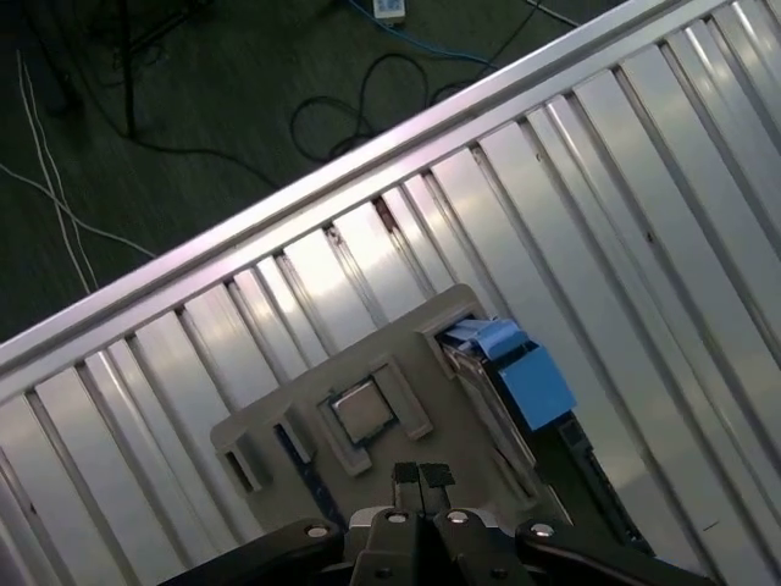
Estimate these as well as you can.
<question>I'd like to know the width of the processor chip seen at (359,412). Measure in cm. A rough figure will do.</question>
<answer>3 centimeters.</answer>
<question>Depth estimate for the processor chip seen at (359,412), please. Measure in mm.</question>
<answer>323 millimeters.</answer>
